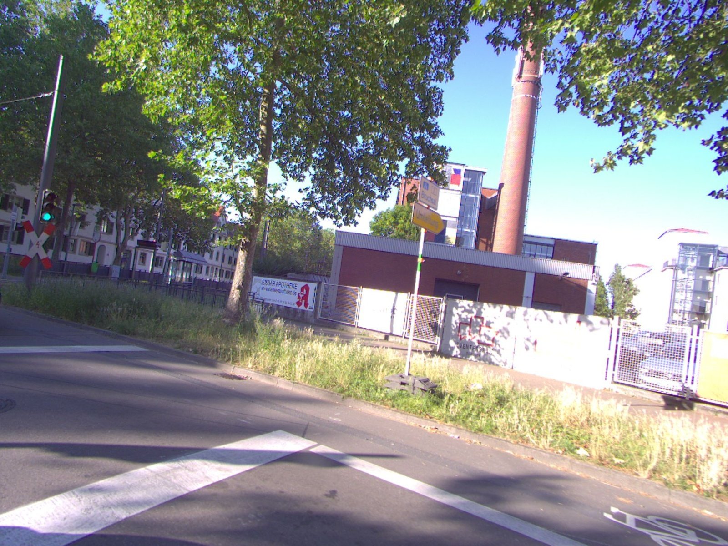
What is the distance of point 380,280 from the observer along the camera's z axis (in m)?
26.2

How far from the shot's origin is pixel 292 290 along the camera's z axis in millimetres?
21472

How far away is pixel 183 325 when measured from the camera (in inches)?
410

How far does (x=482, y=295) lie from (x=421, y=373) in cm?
1821

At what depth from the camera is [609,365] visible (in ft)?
36.9

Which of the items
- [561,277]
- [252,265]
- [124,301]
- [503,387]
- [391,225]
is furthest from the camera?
[391,225]

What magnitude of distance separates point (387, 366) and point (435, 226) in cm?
280

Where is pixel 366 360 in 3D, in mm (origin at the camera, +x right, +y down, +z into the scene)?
(52, 1639, 8738)

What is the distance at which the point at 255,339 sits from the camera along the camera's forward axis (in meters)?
10.5

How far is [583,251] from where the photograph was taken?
5928cm

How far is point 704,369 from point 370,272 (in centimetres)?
1784

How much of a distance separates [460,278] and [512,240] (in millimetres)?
27923

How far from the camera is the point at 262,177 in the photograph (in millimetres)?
11875

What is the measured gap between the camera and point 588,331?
11802 millimetres

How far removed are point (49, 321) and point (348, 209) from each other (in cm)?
970

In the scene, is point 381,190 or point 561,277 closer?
point 381,190

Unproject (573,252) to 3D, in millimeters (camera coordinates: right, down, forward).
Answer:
(27226, -2580, 59327)

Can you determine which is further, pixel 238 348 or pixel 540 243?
pixel 540 243

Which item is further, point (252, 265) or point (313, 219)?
point (313, 219)

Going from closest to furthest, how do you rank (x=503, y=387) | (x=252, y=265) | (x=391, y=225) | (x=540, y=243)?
(x=503, y=387)
(x=252, y=265)
(x=391, y=225)
(x=540, y=243)

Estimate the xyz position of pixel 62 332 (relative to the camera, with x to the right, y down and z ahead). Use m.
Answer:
(-6.23, 1.18, 9.07)

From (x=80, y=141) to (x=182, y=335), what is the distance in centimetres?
2227

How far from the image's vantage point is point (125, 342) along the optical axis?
9095 mm
